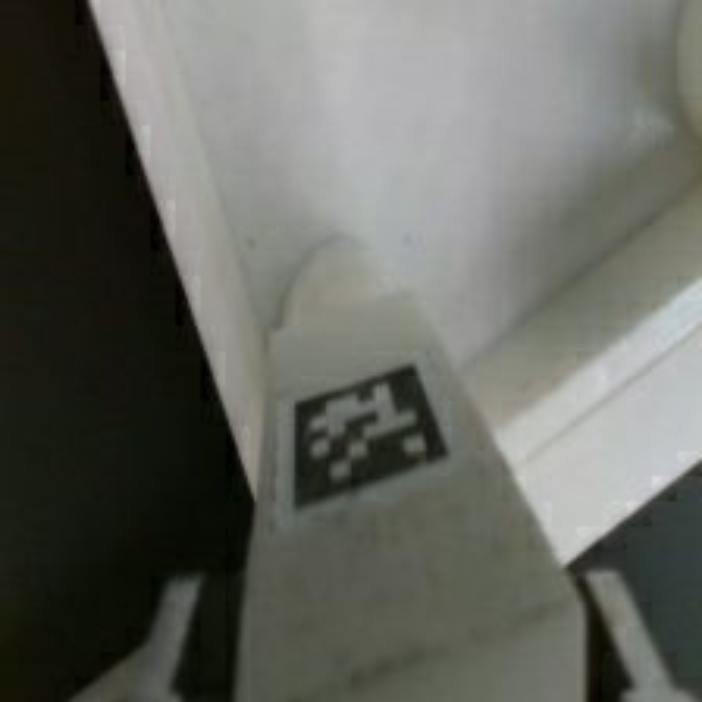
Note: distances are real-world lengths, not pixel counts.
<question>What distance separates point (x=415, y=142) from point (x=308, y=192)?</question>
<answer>~29 mm</answer>
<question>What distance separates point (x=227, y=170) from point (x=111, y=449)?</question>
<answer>~54 mm</answer>
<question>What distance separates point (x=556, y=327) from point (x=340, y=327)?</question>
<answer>~66 mm</answer>
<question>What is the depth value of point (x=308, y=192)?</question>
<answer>~128 mm</answer>
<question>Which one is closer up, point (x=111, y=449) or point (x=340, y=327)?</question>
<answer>point (x=340, y=327)</answer>
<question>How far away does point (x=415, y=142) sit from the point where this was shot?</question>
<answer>~129 mm</answer>
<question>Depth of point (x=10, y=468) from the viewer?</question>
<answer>~133 mm</answer>
